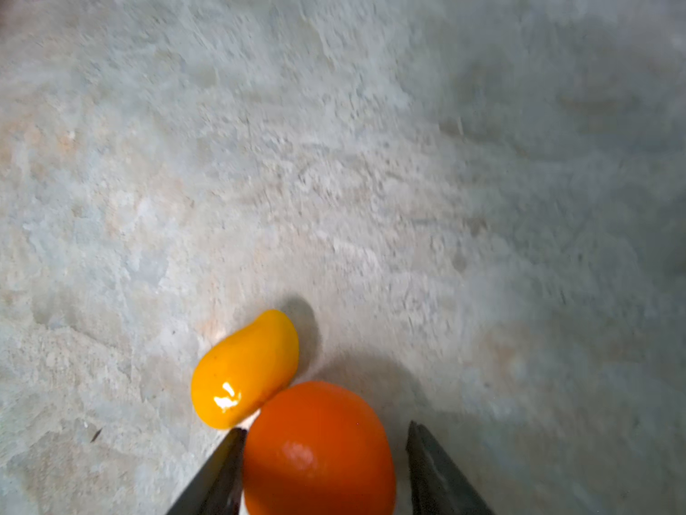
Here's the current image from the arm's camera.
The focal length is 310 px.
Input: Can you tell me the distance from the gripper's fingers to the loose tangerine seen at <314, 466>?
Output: 0.9 inches.
